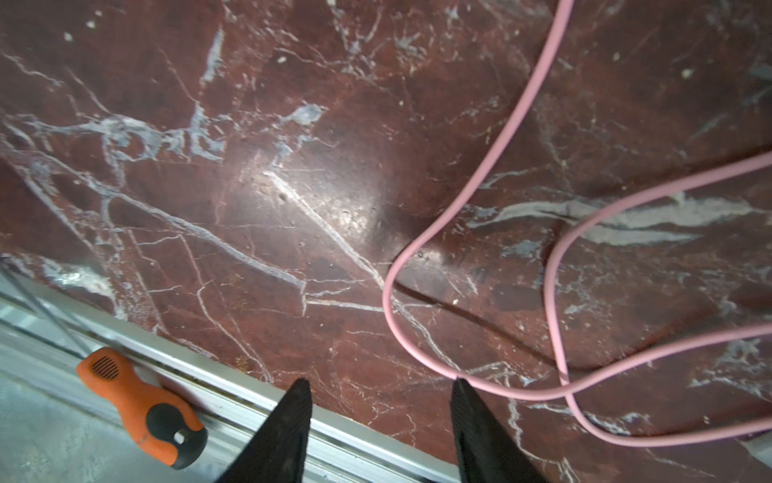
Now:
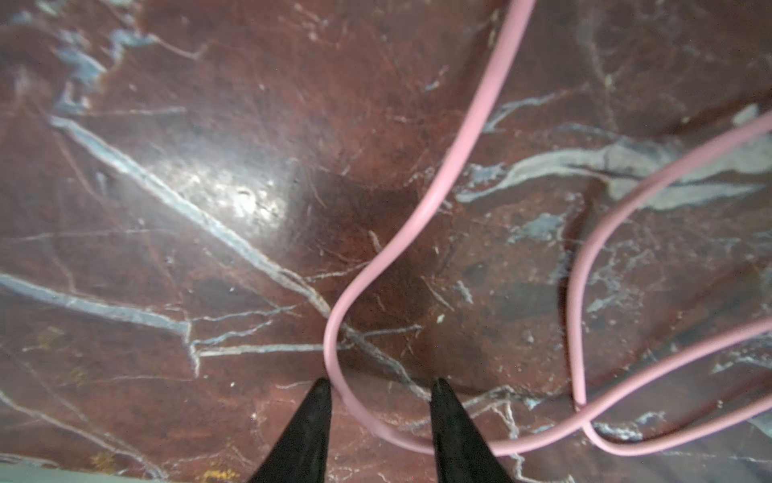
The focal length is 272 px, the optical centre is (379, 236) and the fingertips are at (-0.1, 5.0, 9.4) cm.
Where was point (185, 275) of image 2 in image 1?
[308, 253]
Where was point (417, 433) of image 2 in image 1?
[436, 387]
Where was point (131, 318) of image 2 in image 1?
[276, 274]
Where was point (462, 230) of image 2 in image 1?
[470, 245]
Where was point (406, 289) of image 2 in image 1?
[433, 278]
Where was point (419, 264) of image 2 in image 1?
[442, 263]
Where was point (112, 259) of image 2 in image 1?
[275, 240]
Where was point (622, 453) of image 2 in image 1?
[610, 440]
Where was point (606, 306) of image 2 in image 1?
[580, 311]
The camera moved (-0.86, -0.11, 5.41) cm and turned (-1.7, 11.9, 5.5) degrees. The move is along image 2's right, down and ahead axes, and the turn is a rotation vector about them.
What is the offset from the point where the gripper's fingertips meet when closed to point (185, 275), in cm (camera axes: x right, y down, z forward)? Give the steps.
Match in image 1: (308, 253)
Lens distortion: small
Corrected for the turn = (308, 253) rotated by (1.7, -11.9, -5.5) degrees = (245, 256)
Parallax in x = 245 - 185 = 60 px
Pixels from centre = 245 - 379 = -134 px
Depth = (focal length * move right - pixels from centre * move ahead) / parallax = (272 * (-0.86) - (-134) * 5.41) / 60 = (-233.92 - (-724.94)) / 60 = 491.02 / 60 = 8.2 cm
Right of the camera = (x - centre x) * depth / focal length = (185 - 379) * 8.2 / 272 = -5.8 cm
Down from the camera = (y - centre y) * depth / focal length = (275 - 236) * 8.2 / 272 = 1.2 cm
From the fingertips = (right, down, depth) - fingertips = (-5.8, 1.2, 8.2) - (-0.1, 5.0, 9.4) = (-5.7, -3.8, -1.2) cm
Between the fingers? no
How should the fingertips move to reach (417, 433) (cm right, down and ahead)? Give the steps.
Match in image 1: (436, 387)
Lens distortion: small
Corrected for the turn = (436, 387) rotated by (1.7, -11.9, -5.5) degrees = (392, 370)
Parallax in y = 370 - 433 = -63 px
Pixels from centre = 370 - 236 = 134 px
Depth = (focal length * move down - pixels from centre * move ahead) / parallax = (272 * (-0.11) - 134 * 5.41) / (-63) = (-29.92 - 724.94) / (-63) = -754.86 / (-63) = 12.0 cm
Right of the camera: about 1.7 cm
Down from the camera: about 8.1 cm
From the fingertips = (right, down, depth) - fingertips = (1.7, 8.1, 12.0) - (-0.1, 5.0, 9.4) = (1.8, 3.1, 2.6) cm
Between the fingers? no
